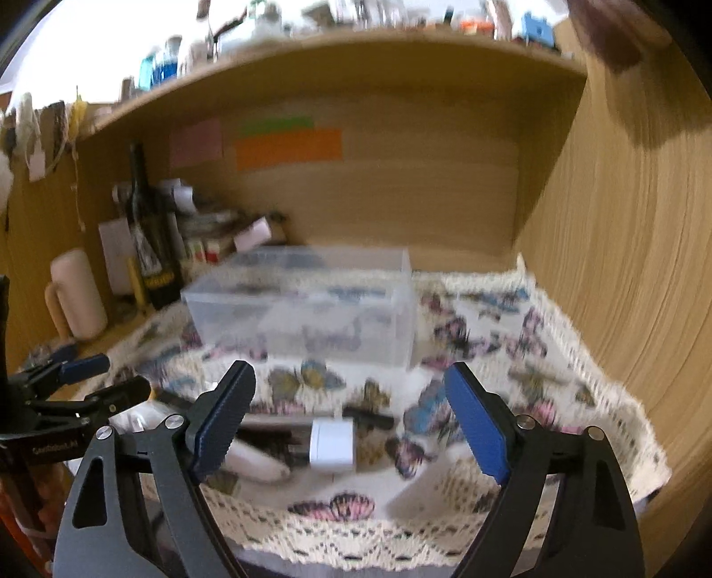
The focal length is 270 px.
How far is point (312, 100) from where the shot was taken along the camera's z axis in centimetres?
38.1

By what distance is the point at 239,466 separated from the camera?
0.153m

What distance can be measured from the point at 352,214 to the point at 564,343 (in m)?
0.392

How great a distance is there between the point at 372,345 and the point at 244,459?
0.512 ft

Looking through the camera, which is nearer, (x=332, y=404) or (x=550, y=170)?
(x=332, y=404)

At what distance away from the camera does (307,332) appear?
266 mm

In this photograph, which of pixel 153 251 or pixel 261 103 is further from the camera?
pixel 261 103

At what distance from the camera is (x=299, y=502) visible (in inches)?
5.70

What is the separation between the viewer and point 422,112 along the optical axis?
368 millimetres

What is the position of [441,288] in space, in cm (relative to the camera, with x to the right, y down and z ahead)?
(14.4, -1.0, 41.4)

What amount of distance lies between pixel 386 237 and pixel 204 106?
402 mm

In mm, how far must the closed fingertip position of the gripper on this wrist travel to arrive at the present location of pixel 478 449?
73

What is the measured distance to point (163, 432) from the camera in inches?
2.41

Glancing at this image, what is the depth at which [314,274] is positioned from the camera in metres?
0.434

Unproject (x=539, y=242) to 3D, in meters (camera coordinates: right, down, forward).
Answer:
(0.284, -0.077, 0.333)

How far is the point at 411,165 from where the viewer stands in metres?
0.416

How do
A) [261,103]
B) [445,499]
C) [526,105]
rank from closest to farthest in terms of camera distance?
1. [445,499]
2. [526,105]
3. [261,103]

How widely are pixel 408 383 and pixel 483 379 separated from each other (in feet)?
0.253

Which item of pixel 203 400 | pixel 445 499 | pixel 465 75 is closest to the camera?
pixel 203 400

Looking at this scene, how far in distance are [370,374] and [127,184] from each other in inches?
20.82

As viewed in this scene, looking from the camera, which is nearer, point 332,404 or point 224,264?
point 332,404

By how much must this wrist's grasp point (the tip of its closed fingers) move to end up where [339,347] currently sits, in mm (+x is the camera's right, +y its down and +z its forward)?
(-11, 16, 140)

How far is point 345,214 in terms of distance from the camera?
0.473 m

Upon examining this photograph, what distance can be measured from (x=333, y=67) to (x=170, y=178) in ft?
1.433

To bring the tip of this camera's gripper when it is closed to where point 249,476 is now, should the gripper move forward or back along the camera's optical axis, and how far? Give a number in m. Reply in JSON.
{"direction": "forward", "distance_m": 0.025}

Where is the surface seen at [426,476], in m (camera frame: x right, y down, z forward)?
(0.053, 0.125, 0.153)

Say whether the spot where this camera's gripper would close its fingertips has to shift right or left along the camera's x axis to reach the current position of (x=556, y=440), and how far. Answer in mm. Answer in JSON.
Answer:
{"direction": "right", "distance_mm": 60}
